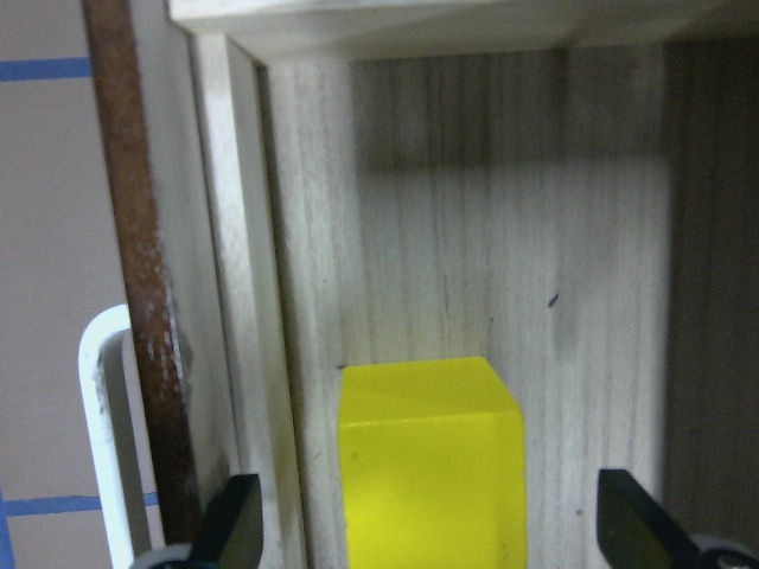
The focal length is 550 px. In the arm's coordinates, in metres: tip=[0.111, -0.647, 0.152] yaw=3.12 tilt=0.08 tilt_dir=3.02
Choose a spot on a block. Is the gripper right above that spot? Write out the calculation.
Block: at (431, 432)
Where the gripper would land: (425, 483)
Offset right in the image ≈ 0.001 m
Offset up in the image ≈ 0.021 m
Image right, in the arm's axes = (cos(yaw), sin(yaw)) = (cos(3.12), sin(3.12)) = (-1.000, 0.022)
Image up, in the arm's axes = (-sin(yaw), cos(yaw)) = (-0.022, -1.000)
Move = offset right × image right + offset up × image up = 0.001 × (-1.000, 0.022) + 0.021 × (-0.022, -1.000) = (-0.001, -0.021) m
Goal = tip + move = (0.111, -0.647) + (-0.001, -0.021) = (0.110, -0.668) m
Length of the move = √((-0.001)² + (-0.021)²) = 0.021 m
Lined up (within 0.02 m)? 0.021 ≥ 0.02, so no
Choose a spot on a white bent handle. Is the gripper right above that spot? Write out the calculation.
White bent handle: at (101, 364)
Where the gripper would land: (425, 483)
Offset right in the image ≈ -0.091 m
Offset up in the image ≈ 0.038 m
Image right, in the arm's axes = (cos(yaw), sin(yaw)) = (cos(3.12), sin(3.12)) = (-1.000, 0.022)
Image up, in the arm's axes = (-sin(yaw), cos(yaw)) = (-0.022, -1.000)
Move = offset right × image right + offset up × image up = -0.091 × (-1.000, 0.022) + 0.038 × (-0.022, -1.000) = (0.090, -0.040) m
Goal = tip + move = (0.111, -0.647) + (0.090, -0.040) = (0.201, -0.687) m
Length of the move = √(0.090² + (-0.040)²) = 0.098 m
Lined up (within 0.02 m)? 0.098 ≥ 0.02, so no
